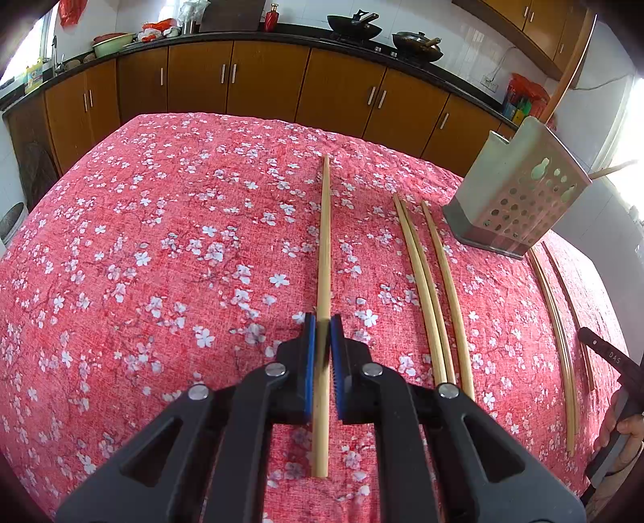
Locate the perforated grey utensil holder and estimate the distance from the camera (centimeters).

519,197, 16.3 cm

Quick one: the spot at 510,258 nearer the lens than the spot at 250,271?

no

Where in the image can you see the tablecloth?

161,261

